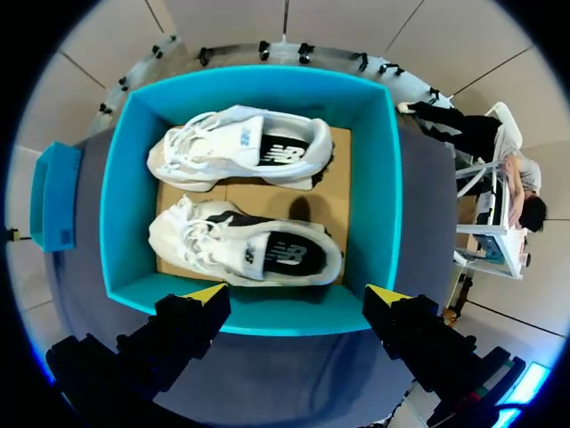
depth of the point at 258,379:
300 millimetres
depth of the point at 221,150:
202 millimetres
depth of the point at 324,376:
315 millimetres
depth of the point at 370,367:
327 millimetres
depth of the point at 322,205:
308 millimetres
